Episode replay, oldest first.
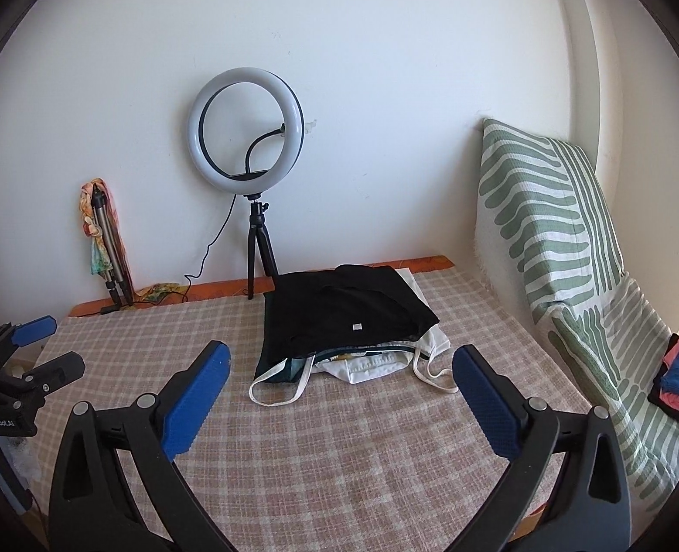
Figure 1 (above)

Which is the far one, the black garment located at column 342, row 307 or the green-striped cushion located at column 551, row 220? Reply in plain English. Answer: My answer is the green-striped cushion.
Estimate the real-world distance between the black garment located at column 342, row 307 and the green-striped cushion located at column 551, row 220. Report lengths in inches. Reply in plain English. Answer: Estimated: 21 inches.
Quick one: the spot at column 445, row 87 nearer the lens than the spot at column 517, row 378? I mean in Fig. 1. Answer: no
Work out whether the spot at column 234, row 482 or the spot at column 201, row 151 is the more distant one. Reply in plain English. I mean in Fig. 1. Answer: The spot at column 201, row 151 is more distant.
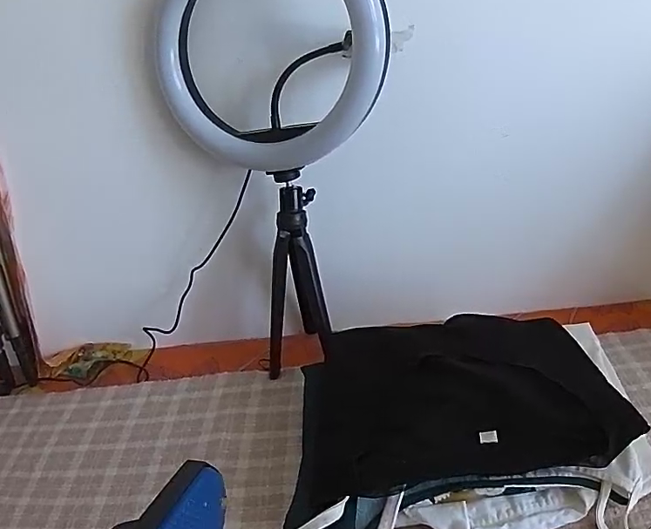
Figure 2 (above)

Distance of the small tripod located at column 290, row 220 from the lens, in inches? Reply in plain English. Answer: It's about 22 inches away.
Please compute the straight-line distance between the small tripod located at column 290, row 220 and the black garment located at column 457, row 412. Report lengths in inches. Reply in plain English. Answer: The distance is about 10 inches.
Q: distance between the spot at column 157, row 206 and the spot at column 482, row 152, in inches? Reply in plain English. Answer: Straight line: 15 inches.
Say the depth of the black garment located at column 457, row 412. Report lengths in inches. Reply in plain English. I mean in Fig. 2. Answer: Its depth is about 15 inches.
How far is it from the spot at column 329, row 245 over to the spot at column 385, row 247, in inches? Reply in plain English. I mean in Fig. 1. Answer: Approximately 6 inches.
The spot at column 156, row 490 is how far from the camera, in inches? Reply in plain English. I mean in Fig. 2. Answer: Looks like 17 inches.
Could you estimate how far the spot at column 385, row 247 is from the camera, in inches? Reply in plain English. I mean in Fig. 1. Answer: Estimated at 27 inches.
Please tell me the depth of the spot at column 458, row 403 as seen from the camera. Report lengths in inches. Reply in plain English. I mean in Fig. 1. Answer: 13 inches.
